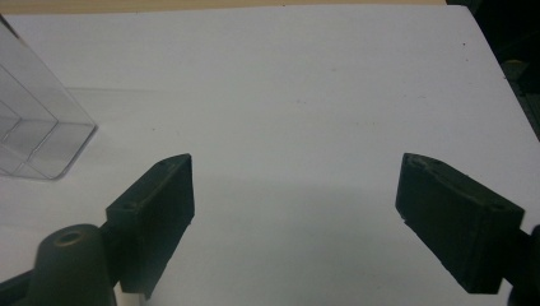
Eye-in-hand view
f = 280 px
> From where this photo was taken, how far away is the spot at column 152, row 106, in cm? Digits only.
25.1
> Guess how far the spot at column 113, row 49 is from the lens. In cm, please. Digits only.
32.4
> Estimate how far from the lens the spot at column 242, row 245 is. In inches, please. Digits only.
6.5
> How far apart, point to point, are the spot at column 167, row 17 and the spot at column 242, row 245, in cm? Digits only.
32.1
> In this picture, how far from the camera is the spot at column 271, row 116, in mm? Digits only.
228
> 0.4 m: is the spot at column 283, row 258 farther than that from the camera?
No.
